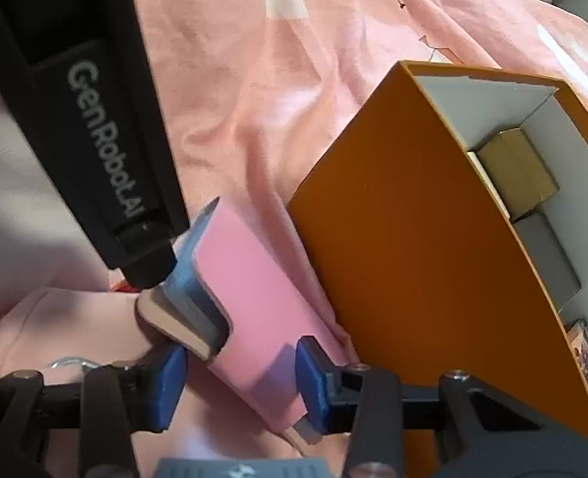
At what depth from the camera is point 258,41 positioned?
26.2 centimetres

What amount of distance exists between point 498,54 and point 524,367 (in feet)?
1.294

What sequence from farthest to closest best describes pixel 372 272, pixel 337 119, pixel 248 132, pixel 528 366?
pixel 337 119 → pixel 248 132 → pixel 372 272 → pixel 528 366

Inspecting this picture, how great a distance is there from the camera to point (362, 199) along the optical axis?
19.9 centimetres

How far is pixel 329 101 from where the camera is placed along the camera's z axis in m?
0.293

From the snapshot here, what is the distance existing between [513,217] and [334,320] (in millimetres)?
171

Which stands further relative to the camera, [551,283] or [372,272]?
[551,283]

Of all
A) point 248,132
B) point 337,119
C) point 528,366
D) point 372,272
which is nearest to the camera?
point 528,366

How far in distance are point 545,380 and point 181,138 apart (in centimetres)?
20.1

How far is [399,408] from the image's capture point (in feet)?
0.271

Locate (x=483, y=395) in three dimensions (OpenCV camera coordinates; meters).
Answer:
(0.040, 0.032, 0.084)

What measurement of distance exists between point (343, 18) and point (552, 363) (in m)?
0.282

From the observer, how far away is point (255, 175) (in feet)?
0.814

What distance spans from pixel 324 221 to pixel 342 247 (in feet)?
0.054

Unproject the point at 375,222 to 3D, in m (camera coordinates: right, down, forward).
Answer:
(0.036, -0.007, 0.196)

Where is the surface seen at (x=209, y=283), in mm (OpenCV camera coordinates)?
(-28, 15, 147)

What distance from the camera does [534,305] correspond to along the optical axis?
0.139 m

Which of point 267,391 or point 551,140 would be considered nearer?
point 267,391

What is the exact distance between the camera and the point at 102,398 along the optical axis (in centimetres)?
7.7

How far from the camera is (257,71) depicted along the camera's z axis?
269 mm

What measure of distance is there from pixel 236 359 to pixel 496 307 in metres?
0.095

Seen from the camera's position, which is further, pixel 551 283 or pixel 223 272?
pixel 551 283

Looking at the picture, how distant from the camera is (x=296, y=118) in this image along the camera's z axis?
270 mm
